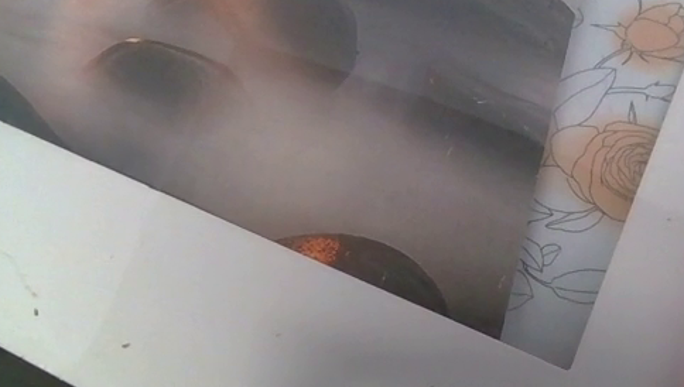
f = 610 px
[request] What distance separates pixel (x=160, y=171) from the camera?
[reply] around 16.0 centimeters
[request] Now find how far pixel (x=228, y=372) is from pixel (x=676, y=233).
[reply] around 11.1 centimeters
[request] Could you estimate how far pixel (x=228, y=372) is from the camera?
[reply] around 14.1 centimeters
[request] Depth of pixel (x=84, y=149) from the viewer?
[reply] around 16.6 centimeters
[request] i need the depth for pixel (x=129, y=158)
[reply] around 16.2 centimeters
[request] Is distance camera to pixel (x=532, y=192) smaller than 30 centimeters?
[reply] yes
